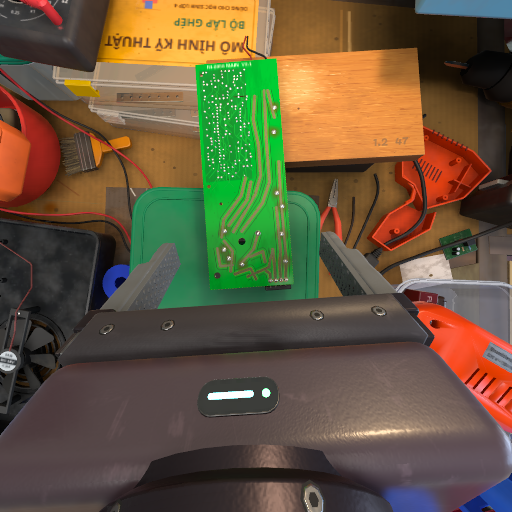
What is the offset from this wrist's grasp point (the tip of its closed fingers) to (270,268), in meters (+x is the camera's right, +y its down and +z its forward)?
(0.020, 0.018, 0.040)

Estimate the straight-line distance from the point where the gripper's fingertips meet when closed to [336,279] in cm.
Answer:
6.8

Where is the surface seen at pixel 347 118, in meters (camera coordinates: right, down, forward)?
(0.097, -0.146, 0.221)

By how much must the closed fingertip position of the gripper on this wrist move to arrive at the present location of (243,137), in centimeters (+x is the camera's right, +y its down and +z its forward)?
(-0.7, -11.2, 4.3)

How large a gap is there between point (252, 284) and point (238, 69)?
215mm

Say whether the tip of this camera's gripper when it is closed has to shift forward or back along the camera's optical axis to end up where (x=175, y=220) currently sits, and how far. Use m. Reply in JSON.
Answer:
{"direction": "forward", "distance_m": 0.073}

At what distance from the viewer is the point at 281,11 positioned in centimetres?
33.4

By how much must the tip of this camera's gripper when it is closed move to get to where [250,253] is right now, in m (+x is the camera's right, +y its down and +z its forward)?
(0.000, 0.003, 0.040)

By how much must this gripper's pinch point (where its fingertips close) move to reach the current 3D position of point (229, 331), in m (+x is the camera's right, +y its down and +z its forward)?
(-0.003, 0.030, -0.097)

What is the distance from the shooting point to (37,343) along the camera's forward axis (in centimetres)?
31.0

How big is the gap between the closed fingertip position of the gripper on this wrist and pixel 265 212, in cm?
5.7

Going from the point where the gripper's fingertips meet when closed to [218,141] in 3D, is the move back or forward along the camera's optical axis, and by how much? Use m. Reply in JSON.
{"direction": "forward", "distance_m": 0.043}

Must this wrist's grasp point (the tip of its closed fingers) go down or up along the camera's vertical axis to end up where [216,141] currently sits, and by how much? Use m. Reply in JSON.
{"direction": "up", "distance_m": 0.108}

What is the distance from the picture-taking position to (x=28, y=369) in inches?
12.05

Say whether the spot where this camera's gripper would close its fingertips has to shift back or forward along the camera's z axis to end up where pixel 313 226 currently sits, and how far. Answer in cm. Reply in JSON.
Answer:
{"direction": "forward", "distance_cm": 7.1}

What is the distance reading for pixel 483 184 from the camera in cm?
29.3

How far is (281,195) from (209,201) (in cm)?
7.1

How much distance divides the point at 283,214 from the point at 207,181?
0.269 feet

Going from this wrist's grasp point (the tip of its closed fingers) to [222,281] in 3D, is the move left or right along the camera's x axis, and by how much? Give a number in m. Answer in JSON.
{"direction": "left", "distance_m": 0.027}

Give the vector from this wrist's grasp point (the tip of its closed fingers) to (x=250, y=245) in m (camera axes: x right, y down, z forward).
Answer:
(0.000, -0.004, 0.041)
